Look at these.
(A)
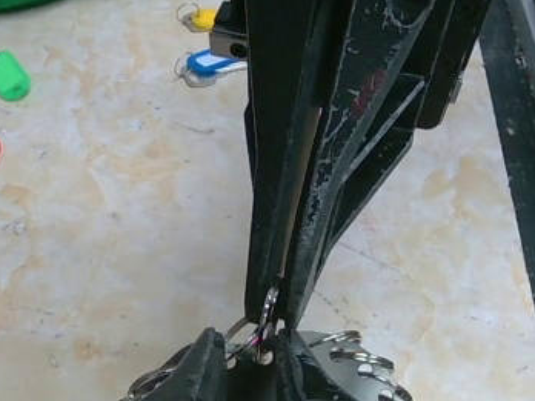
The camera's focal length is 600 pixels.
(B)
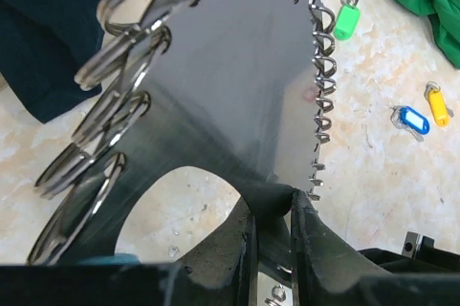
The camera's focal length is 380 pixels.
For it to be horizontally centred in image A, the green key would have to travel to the right.
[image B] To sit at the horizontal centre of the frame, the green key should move left.
